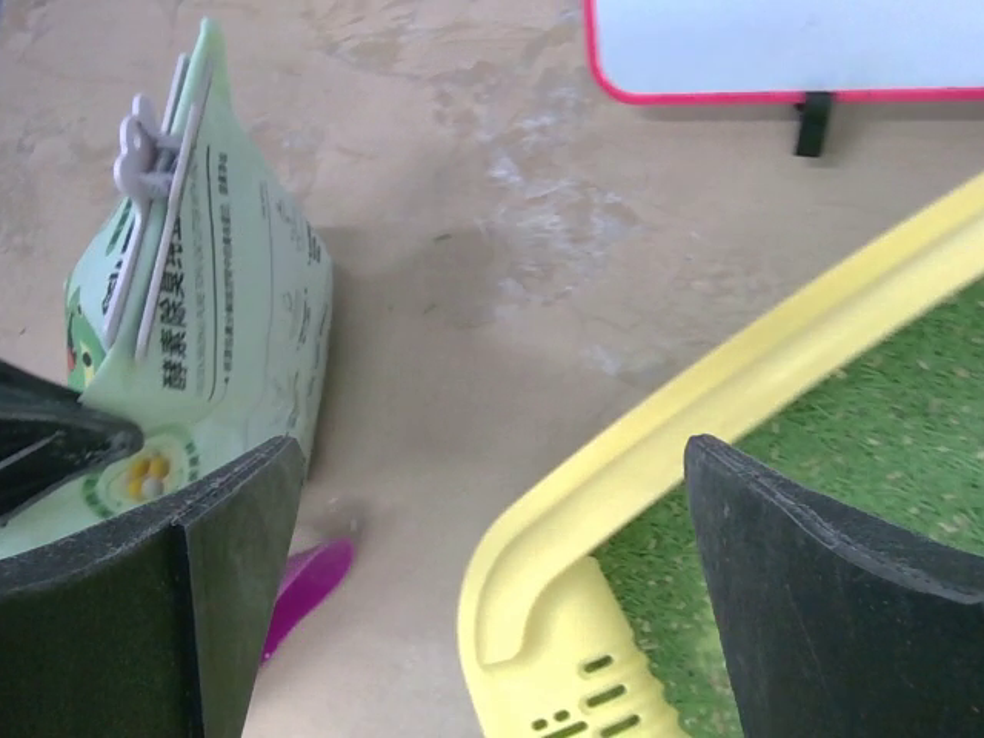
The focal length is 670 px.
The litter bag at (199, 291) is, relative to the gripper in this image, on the left.
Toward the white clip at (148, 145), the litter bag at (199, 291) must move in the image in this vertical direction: up.
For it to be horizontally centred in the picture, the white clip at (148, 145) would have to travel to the right.
